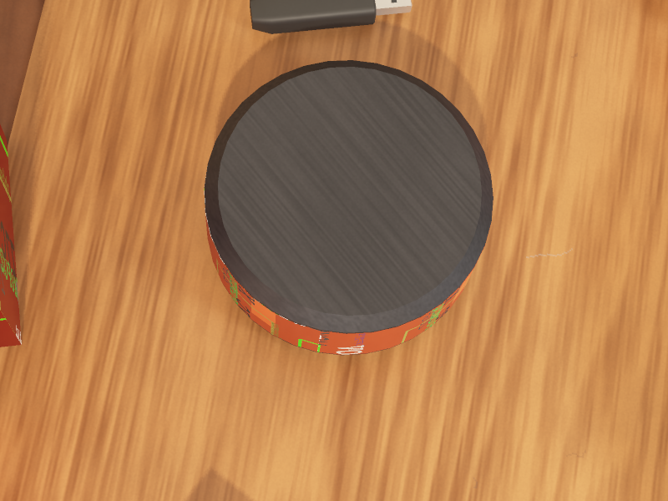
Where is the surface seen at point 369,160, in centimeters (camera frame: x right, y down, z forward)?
(1.0, -2.6, 43.5)

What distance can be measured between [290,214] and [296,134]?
25 mm

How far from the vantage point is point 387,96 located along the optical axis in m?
0.441

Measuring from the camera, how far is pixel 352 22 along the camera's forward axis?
1.579 ft

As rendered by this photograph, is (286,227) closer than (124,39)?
Yes

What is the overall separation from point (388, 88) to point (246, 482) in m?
0.124

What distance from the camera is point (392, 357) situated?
1.487ft

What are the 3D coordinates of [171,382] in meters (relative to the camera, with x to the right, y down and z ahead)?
(-0.049, 0.040, 0.447)

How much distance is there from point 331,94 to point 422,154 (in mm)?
33

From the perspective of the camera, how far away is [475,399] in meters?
0.451

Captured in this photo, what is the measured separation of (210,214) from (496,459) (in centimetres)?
11.3

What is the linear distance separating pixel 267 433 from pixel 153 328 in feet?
0.156

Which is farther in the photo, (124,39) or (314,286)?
(124,39)

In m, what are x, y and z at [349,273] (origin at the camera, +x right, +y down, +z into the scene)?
(0.004, 0.007, 0.424)

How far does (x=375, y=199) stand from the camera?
0.431m

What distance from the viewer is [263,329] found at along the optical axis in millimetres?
454

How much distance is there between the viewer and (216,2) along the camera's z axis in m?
0.486

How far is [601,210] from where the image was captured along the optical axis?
47.1 cm

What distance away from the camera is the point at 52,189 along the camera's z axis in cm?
46.4

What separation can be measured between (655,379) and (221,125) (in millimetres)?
157
